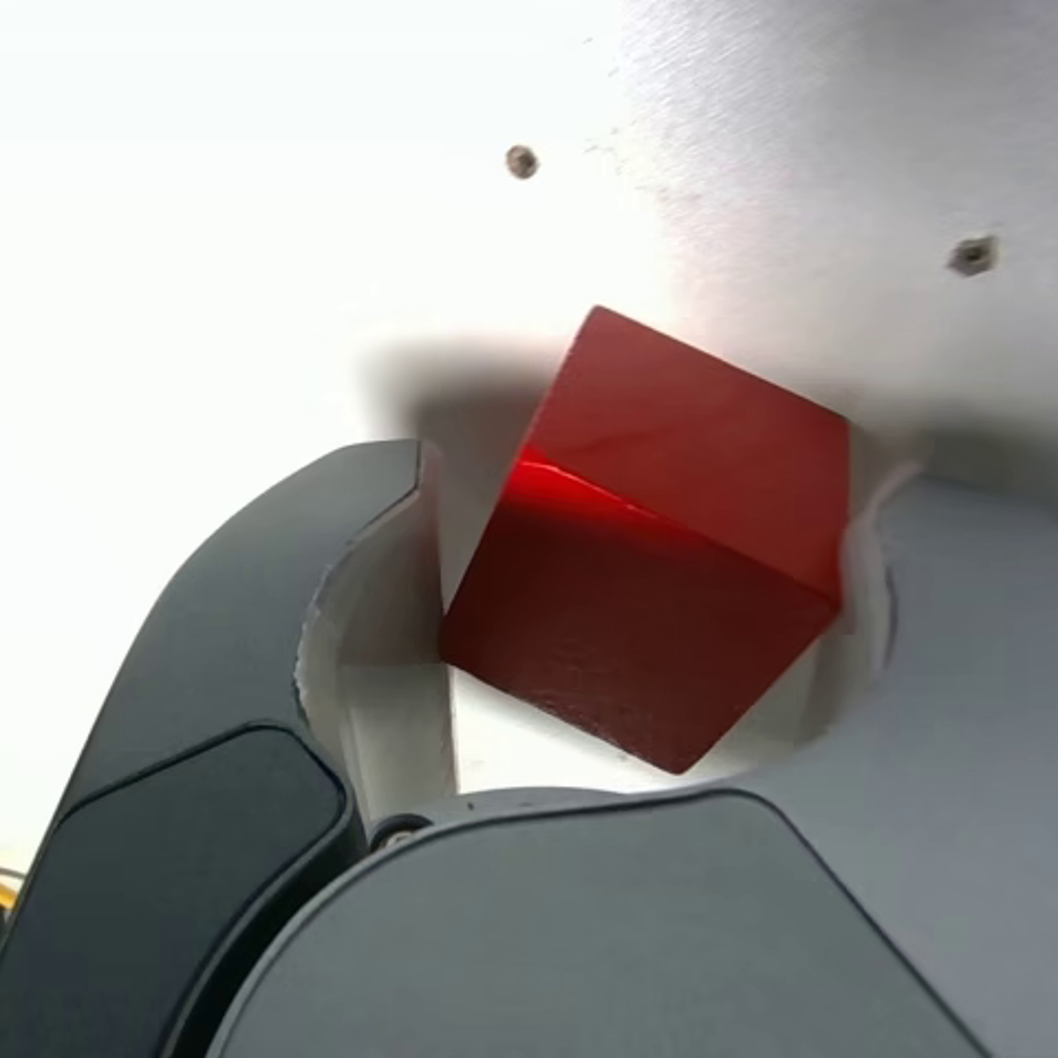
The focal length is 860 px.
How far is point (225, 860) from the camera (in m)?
0.064
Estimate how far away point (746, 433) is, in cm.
11.3
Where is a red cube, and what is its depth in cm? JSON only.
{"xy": [653, 571], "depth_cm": 10.1}
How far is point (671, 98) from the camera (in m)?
0.110
